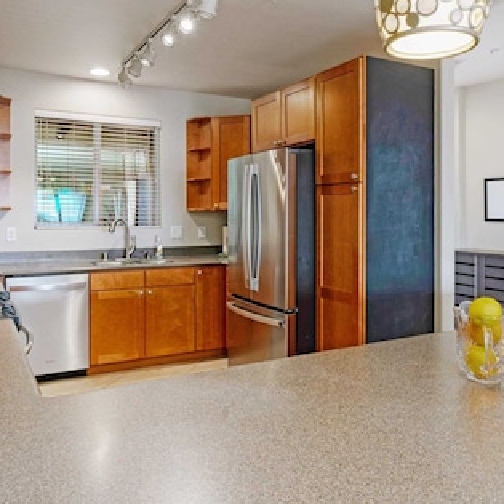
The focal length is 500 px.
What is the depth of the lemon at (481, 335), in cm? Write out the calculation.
Edge pixels: (468, 333), (501, 333)
Actual size: about 8.5 cm
Size in the image = 501 - 468 = 33 px
Depth = focal length * actual size / size in the image = 500 * 8.5 / 33 = 128.8 cm
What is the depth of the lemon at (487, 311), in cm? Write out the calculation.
Edge pixels: (468, 311), (502, 311)
Actual size: about 8.4 cm
Size in the image = 502 - 468 = 34 px
Depth = focal length * actual size / size in the image = 500 * 8.4 / 34 = 123.5 cm
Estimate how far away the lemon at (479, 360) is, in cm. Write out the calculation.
Edge pixels: (481, 346), (481, 380)
Actual size: about 8.1 cm
Size in the image = 380 - 346 = 34 px
Depth = focal length * actual size / size in the image = 500 * 8.1 / 34 = 119.1 cm
